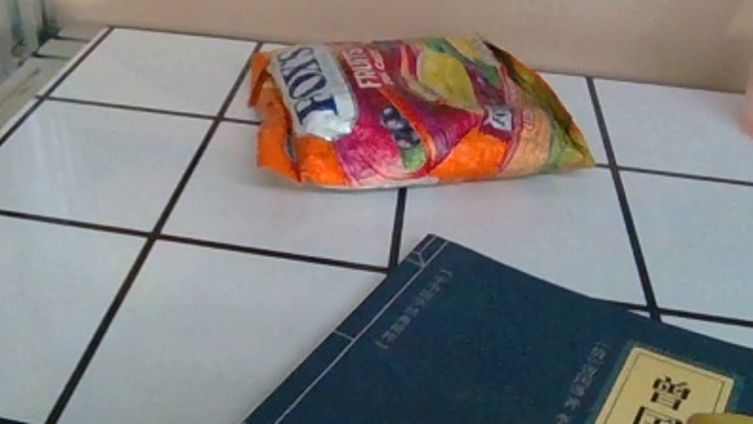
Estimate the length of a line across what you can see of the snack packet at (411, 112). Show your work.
True span ~ 14.7 cm
Edges: (262, 120), (564, 104)
Span in pixels = sqrt((564 - 262)**2 + (120 - 104)**2) = 302 px
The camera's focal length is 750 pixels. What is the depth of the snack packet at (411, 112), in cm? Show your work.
Distance from the camera = focal length * true span / span in pixels = 750 * 14.7 / 302 = 36.5 cm
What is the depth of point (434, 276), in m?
0.285
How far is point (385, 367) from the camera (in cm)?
24.8
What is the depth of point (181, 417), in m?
0.239
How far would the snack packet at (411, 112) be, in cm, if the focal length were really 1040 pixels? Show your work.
Distance from the camera = focal length * true span / span in pixels = 1040 * 14.7 / 302 = 50.6 cm
